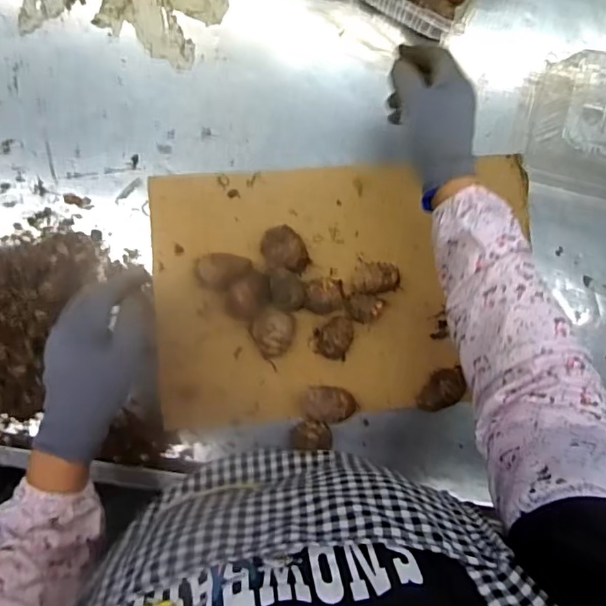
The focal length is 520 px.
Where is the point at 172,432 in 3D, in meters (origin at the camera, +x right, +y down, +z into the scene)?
(-0.140, 0.139, 0.557)

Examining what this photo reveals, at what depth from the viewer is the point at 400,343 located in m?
0.578

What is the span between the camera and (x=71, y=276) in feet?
1.763

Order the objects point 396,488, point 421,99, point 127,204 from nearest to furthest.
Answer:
point 396,488 → point 421,99 → point 127,204

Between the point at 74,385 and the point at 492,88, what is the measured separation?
531mm

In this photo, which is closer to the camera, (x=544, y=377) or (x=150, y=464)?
(x=544, y=377)

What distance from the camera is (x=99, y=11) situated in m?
0.553

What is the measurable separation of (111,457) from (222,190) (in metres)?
0.300

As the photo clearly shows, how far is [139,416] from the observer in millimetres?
557

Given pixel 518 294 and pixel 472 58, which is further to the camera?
pixel 472 58

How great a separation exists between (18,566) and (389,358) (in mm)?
385

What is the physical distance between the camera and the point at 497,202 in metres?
0.441

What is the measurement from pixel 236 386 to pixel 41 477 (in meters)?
0.213

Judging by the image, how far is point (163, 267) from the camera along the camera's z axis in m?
0.549

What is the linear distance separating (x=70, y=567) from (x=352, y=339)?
0.330 metres

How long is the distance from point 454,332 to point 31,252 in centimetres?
41.9

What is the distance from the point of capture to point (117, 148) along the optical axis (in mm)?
555

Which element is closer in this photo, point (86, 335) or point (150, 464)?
point (86, 335)

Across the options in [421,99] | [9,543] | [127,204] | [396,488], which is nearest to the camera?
[396,488]

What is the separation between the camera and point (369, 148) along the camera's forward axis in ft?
1.865

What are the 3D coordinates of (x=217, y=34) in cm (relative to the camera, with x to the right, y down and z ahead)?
(-9.3, -29.0, 56.3)

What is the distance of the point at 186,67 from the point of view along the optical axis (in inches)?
21.99

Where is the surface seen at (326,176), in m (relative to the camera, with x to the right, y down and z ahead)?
(0.026, -0.138, 0.571)
